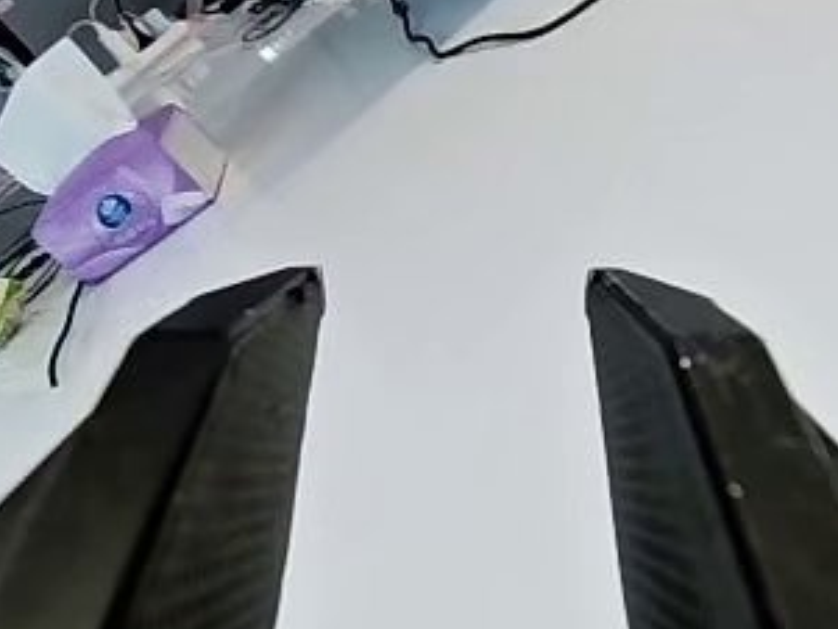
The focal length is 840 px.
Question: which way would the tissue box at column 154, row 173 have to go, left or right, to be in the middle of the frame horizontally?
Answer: right

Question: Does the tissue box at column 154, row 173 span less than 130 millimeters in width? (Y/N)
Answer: Y

